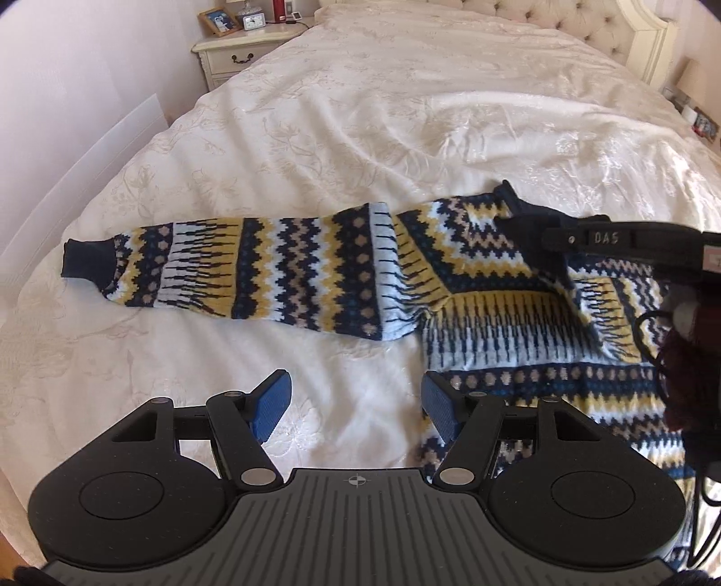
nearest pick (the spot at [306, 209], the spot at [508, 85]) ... spot at [306, 209]
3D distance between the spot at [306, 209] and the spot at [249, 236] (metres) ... 0.071
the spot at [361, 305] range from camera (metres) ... 0.289
